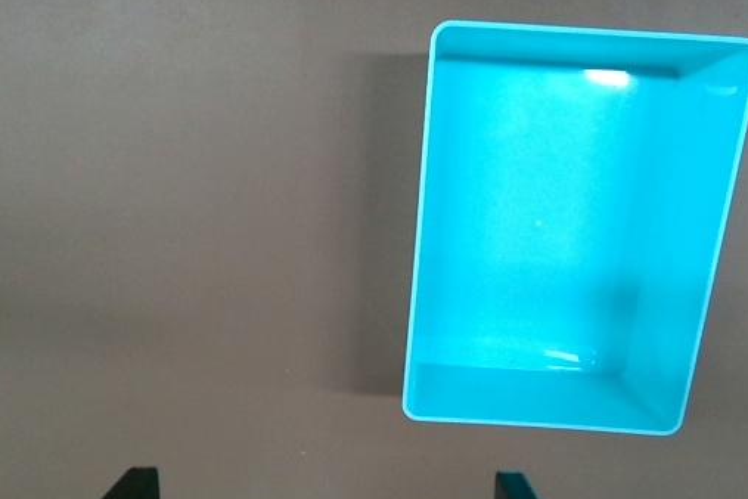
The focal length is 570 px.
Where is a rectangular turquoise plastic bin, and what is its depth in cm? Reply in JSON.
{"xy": [580, 152], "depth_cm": 52.6}
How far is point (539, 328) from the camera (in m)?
0.569
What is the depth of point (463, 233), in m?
0.549
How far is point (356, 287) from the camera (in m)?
0.566
